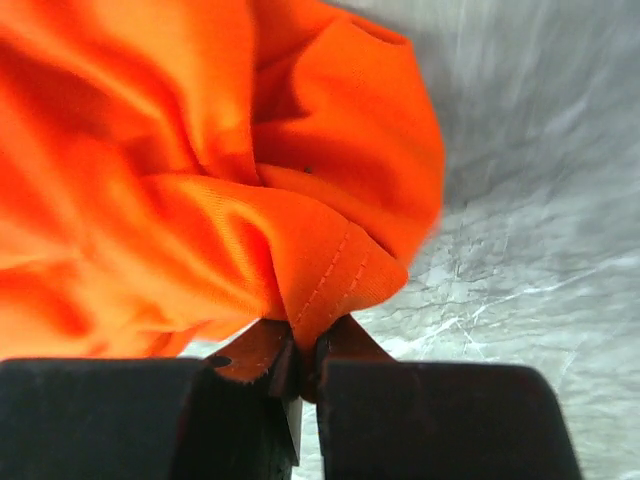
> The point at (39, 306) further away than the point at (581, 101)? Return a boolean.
true
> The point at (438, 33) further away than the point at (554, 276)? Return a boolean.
false
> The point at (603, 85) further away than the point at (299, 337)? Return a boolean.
true
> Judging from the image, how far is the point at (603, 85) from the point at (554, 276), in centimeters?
Roughly 7.7 cm.
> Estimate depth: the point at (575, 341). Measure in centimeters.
Approximately 18.0 cm.
